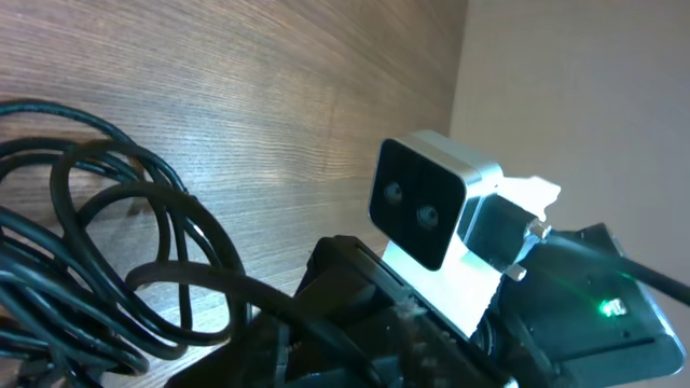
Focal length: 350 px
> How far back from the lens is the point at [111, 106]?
7.4 in.
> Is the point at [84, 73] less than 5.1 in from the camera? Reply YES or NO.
NO.
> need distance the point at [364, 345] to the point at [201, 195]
7.1 in.
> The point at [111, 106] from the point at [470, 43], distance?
28.7 in.
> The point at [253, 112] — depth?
10.9 in.
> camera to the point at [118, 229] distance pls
8.0 in.
